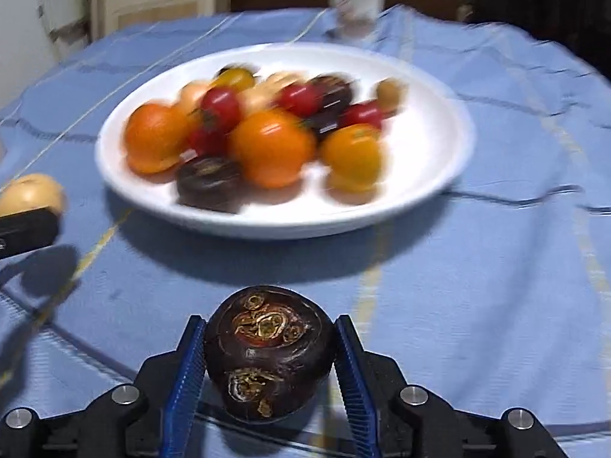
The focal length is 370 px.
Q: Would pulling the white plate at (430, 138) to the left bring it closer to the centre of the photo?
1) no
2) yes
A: 2
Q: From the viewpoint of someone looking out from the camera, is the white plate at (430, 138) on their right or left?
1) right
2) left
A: 1
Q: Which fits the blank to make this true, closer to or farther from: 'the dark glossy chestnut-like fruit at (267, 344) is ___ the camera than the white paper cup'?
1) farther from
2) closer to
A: 2
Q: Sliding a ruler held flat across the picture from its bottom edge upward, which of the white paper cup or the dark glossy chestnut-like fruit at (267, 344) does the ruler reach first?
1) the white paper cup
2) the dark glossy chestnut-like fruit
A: 2
